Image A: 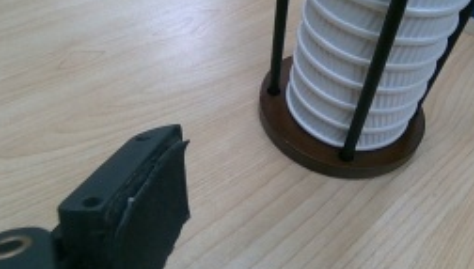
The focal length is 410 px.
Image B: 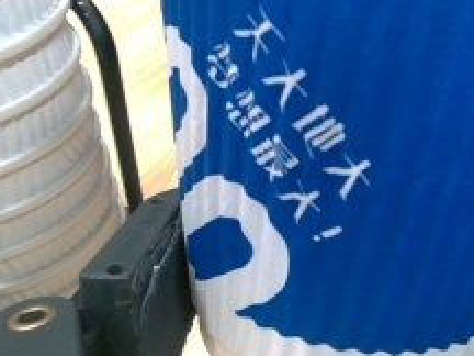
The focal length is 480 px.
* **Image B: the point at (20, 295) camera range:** 0.158 m.
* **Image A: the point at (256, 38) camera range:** 0.311 m.
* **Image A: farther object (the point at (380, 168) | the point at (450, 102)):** The point at (450, 102).
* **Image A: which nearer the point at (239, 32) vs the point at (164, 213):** The point at (164, 213).
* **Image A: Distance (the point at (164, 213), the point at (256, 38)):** 0.243 m.
